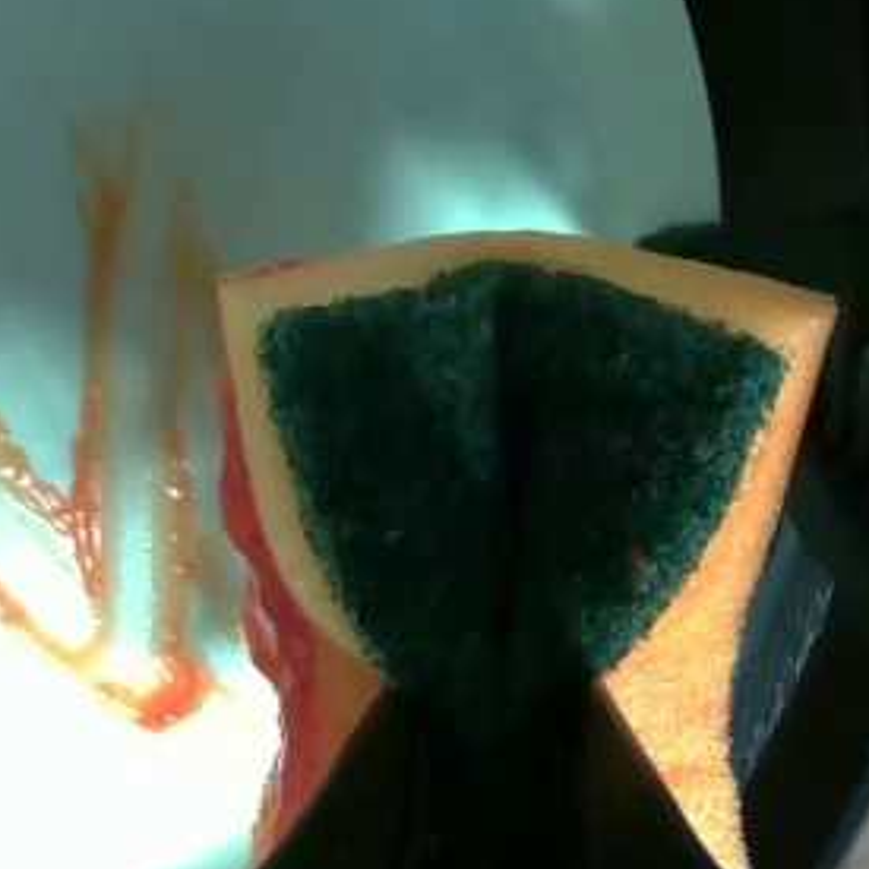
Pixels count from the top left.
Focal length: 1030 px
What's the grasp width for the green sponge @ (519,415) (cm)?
The green sponge @ (519,415): about 3.6 cm.
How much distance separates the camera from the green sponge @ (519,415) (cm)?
8.1 cm or so.
